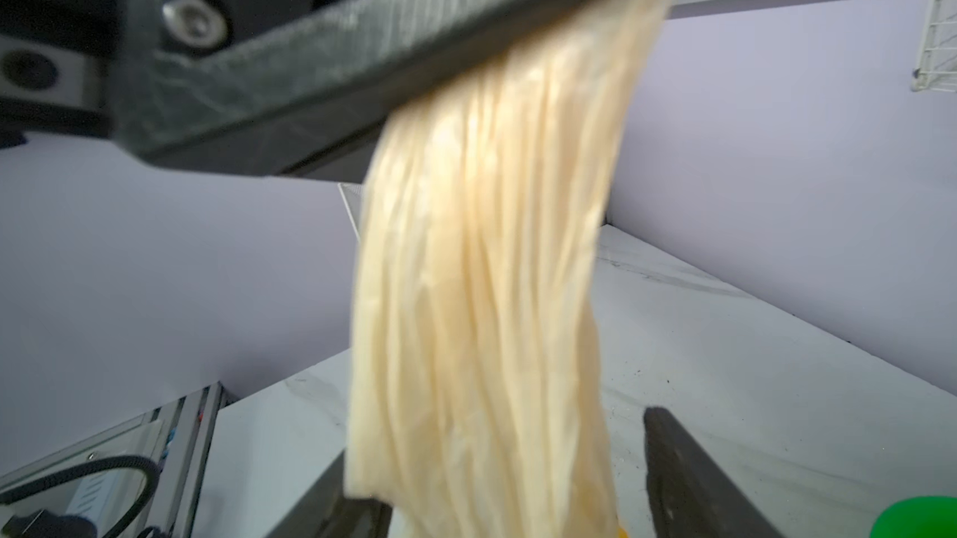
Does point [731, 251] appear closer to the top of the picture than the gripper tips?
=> Yes.
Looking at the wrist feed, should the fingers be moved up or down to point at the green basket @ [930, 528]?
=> Down.
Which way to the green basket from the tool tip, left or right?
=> Right.
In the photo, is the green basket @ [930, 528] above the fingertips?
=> No.
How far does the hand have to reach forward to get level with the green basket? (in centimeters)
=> 5.5 centimetres.
